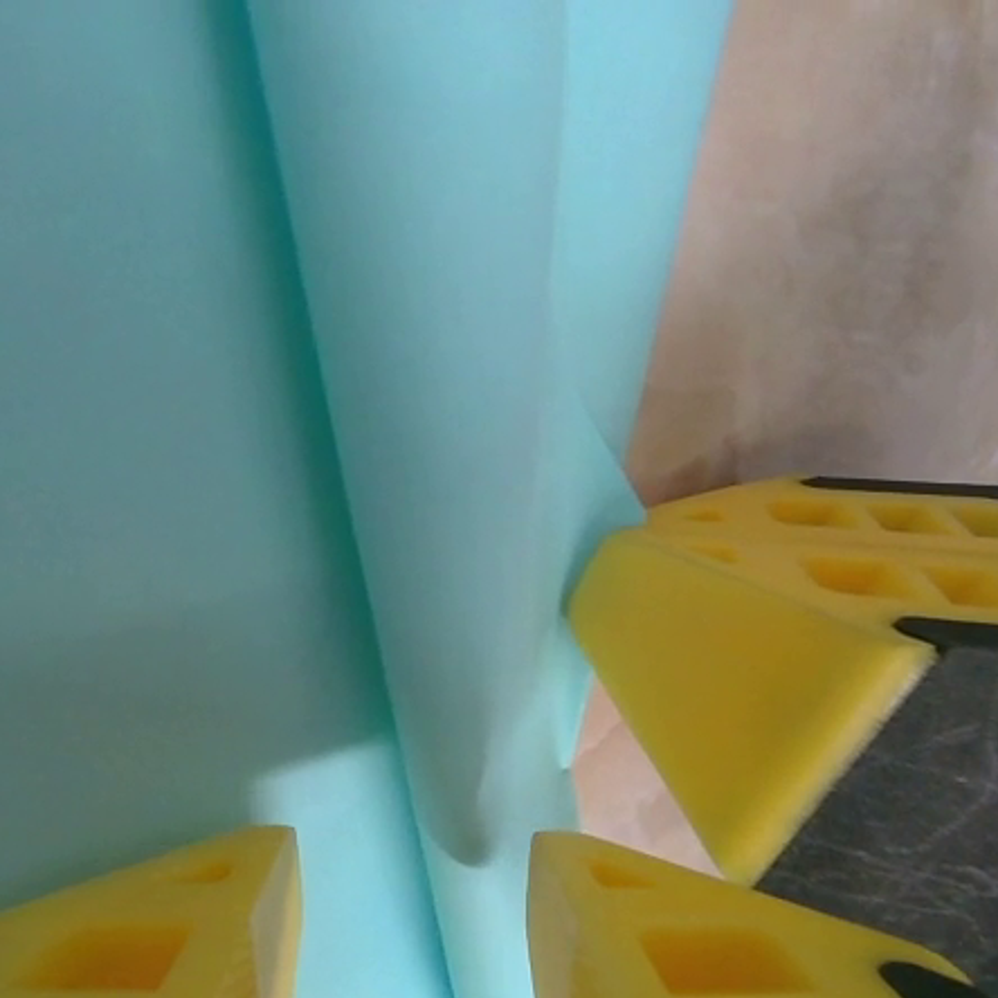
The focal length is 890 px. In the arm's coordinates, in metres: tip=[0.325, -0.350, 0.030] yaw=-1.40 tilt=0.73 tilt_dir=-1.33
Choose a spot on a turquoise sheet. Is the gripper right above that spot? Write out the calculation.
Turquoise sheet: pixel (176, 358)
Where the gripper would land: (333, 802)
Offset right in the image ~ -0.013 m
Offset up in the image ~ 0.053 m
Image right, in the arm's axes = (cos(yaw), sin(yaw)) = (cos(-1.40), sin(-1.40)) = (0.170, -0.985)
Image up, in the arm's axes = (-sin(yaw), cos(yaw)) = (0.985, 0.170)
Move = offset right * image right + offset up * image up = -0.013 * (0.170, -0.985) + 0.053 * (0.985, 0.170) = (0.050, 0.022) m
Goal = tip + move = (0.325, -0.350) + (0.050, 0.022) = (0.375, -0.328) m
Length of the move = sqrt(0.050**2 + 0.022**2) = 0.055 m
Lined up (within 0.02 m)? 0.055 >= 0.02, so no
